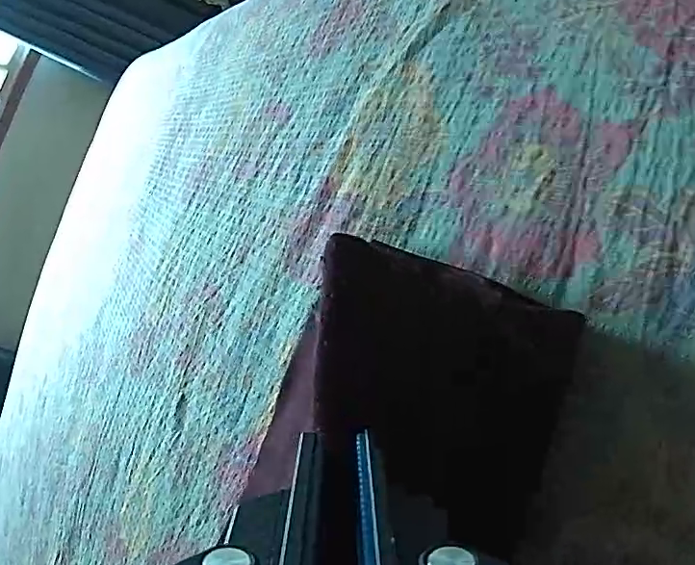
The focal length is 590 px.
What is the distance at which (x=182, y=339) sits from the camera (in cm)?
39.1

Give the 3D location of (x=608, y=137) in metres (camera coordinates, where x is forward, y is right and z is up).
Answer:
(0.170, 0.081, 0.046)

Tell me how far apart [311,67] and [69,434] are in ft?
1.536

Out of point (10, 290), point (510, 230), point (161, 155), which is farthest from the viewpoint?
point (10, 290)

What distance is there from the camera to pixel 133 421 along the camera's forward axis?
0.424m

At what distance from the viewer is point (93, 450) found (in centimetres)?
49.2

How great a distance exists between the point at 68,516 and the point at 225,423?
0.331 metres

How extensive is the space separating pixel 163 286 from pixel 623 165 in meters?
0.373

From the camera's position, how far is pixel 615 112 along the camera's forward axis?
0.170 m

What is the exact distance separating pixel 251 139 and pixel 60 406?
0.467 meters

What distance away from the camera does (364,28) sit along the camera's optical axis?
341mm

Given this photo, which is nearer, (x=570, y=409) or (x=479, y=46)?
(x=570, y=409)

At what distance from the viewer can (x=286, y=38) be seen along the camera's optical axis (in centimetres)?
45.0

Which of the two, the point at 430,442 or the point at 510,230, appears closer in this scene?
the point at 430,442

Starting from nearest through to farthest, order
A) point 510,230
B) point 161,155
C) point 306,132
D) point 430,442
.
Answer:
1. point 430,442
2. point 510,230
3. point 306,132
4. point 161,155

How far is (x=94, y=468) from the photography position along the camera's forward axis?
1.570 ft

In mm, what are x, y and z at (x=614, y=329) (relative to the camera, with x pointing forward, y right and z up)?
(148, 71, -12)

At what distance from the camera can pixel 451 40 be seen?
0.259 m

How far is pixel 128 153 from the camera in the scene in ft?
2.778

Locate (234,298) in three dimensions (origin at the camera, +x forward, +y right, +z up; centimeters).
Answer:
(34.2, -6.5, -0.9)

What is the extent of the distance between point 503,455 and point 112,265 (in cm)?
60.7

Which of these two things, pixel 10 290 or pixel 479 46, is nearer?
pixel 479 46

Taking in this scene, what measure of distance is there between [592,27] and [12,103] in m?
2.986
